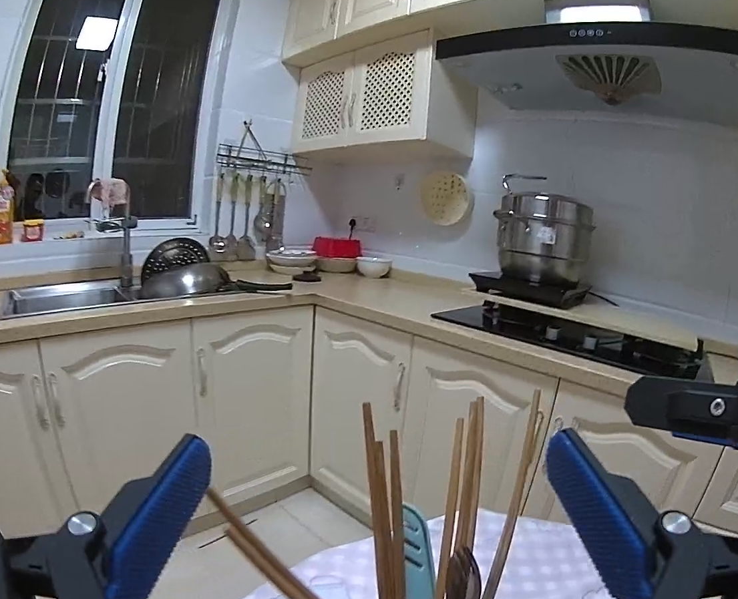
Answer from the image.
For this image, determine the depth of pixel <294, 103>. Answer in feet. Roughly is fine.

6 ft.

